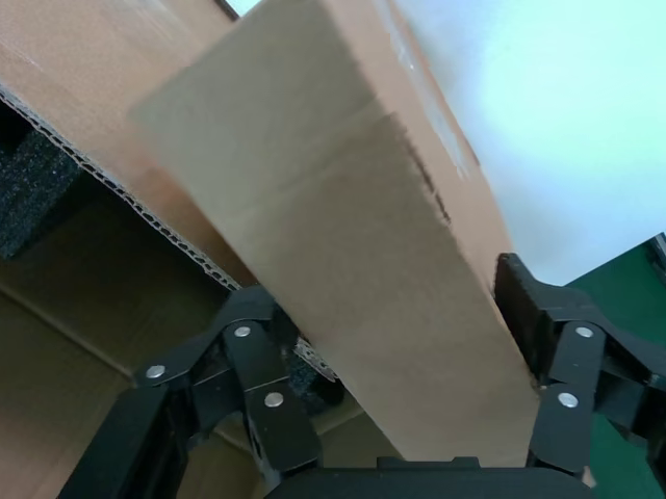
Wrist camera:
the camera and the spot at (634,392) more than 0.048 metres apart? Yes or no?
yes
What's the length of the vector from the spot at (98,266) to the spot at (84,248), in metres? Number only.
0.019
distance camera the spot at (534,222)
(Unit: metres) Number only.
0.356
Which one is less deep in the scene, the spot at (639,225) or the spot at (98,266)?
spot at (639,225)
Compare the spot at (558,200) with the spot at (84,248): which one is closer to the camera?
spot at (558,200)
